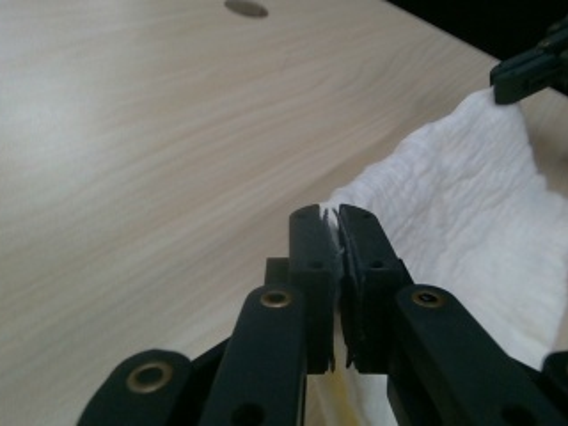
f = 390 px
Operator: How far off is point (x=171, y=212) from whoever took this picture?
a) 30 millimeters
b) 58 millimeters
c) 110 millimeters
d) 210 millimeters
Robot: d
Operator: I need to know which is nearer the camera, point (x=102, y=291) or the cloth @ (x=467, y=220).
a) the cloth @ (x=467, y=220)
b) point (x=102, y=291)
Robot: b
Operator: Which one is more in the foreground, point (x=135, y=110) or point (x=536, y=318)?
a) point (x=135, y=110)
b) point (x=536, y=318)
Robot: b
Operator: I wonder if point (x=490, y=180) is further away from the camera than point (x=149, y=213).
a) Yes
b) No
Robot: a
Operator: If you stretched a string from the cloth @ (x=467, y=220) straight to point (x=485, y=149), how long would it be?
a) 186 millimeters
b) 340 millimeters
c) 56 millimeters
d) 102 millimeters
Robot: c
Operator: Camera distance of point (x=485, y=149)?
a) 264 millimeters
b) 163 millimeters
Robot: a
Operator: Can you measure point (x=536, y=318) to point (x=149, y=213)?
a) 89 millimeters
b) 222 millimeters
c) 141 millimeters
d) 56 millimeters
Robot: b
